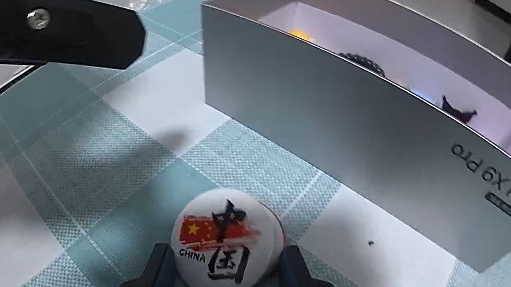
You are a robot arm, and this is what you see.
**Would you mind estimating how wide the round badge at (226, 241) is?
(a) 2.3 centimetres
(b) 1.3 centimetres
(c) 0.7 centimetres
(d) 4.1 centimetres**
d

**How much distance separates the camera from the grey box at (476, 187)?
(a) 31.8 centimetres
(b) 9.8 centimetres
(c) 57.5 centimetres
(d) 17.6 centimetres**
b

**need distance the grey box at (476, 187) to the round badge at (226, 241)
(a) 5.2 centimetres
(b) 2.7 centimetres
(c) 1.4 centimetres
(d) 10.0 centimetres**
d

